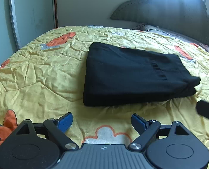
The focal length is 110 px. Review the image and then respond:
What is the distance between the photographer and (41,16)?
902 millimetres

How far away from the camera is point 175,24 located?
1.162m

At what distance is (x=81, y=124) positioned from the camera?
0.518 ft

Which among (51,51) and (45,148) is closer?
(45,148)

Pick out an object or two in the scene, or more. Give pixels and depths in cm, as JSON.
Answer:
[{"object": "grey pillow", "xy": [161, 31], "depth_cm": 96.7}, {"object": "yellow quilt", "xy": [38, 72], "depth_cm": 24.7}, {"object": "black pants", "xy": [128, 73], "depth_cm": 21.7}, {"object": "dark scalloped headboard", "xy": [171, 16], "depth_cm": 109.4}]

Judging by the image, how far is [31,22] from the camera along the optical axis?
781 millimetres

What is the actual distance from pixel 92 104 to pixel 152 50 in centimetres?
35.7

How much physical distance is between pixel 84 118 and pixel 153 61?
0.227 metres

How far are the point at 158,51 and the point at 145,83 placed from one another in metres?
0.287

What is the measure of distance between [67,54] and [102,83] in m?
0.200

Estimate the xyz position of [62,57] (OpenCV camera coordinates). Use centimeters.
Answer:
(-12.6, -8.3, 30.9)

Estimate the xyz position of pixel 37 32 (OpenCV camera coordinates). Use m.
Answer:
(-0.708, -0.560, 0.923)

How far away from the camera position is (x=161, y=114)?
17.7 cm

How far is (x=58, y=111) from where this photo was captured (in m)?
0.171

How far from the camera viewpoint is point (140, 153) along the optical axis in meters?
0.051

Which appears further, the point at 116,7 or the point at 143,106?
the point at 116,7

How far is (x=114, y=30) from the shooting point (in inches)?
24.24

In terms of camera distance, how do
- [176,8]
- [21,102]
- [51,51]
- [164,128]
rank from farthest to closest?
[176,8] → [51,51] → [21,102] → [164,128]
